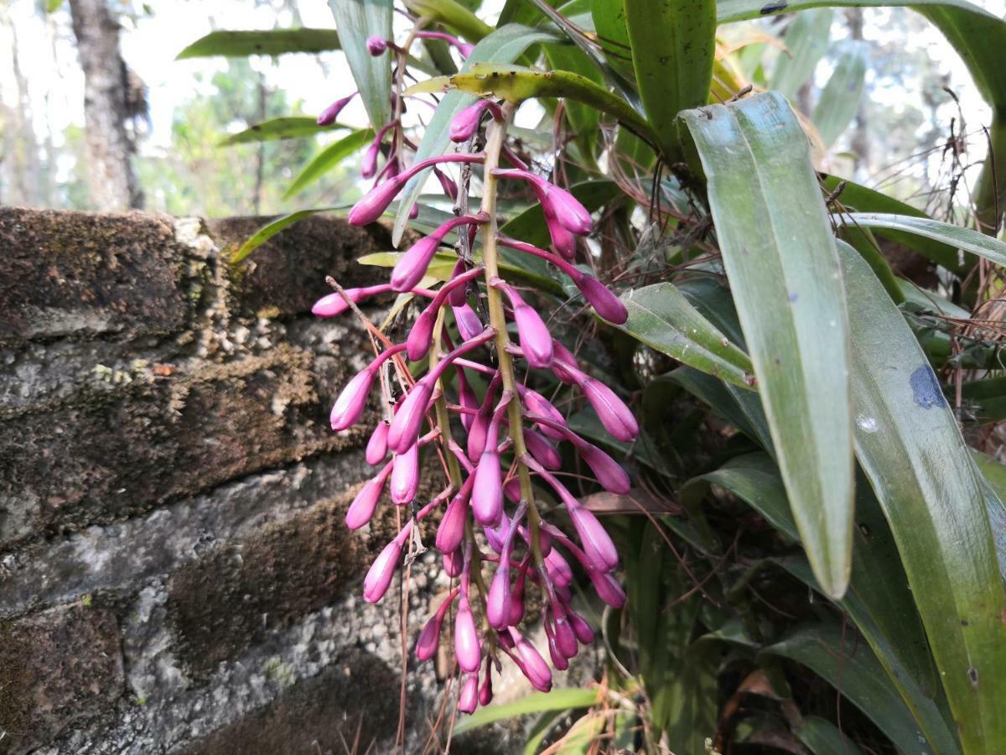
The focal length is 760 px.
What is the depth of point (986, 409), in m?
0.45
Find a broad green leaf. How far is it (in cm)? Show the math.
Location: (785, 310)
Opposite edges: (745, 101), (842, 592)
Size in the image = √((842 − 745)² + (592 − 101)²) = 500 px
Actual size ≈ 16.5 cm
Distance = focal length × actual size / size in the image = 760 × 16.5 / 500 = 25.1 cm
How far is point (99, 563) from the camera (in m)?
0.42
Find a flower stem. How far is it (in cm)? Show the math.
Location: (498, 316)
Opposite edges: (490, 122), (538, 562)
Size in the image = √((538 − 490)² + (562 − 122)²) = 443 px
Actual size ≈ 18.5 cm
Distance = focal length × actual size / size in the image = 760 × 18.5 / 443 = 31.7 cm
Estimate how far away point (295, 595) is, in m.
0.48
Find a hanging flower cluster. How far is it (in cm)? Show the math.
Location: (484, 419)
Opposite edges: (433, 32), (534, 686)
Size in the image = √((534 − 433)² + (686 − 32)²) = 662 px
Actual size ≈ 30.0 cm
Distance = focal length × actual size / size in the image = 760 × 30.0 / 662 = 34.4 cm
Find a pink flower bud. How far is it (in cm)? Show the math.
Location: (394, 187)
Opposite edges: (346, 218), (484, 155)
Size in the image = √((484 − 346)² + (218 − 155)²) = 152 px
Actual size ≈ 6.6 cm
Distance = focal length × actual size / size in the image = 760 × 6.6 / 152 = 33.0 cm
